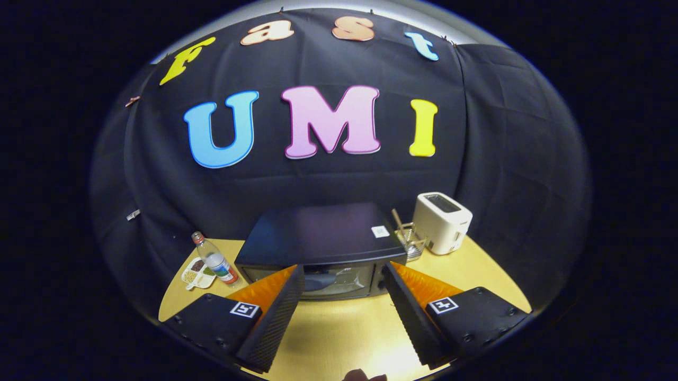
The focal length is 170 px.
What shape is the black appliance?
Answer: It is a rectangular box.
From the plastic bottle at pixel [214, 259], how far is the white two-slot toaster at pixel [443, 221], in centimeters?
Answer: 62.8
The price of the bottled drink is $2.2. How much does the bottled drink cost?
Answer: The bottled drink costs $2.2.
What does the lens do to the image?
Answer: It gives a round fisheye view with black corners.
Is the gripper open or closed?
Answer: It's open.
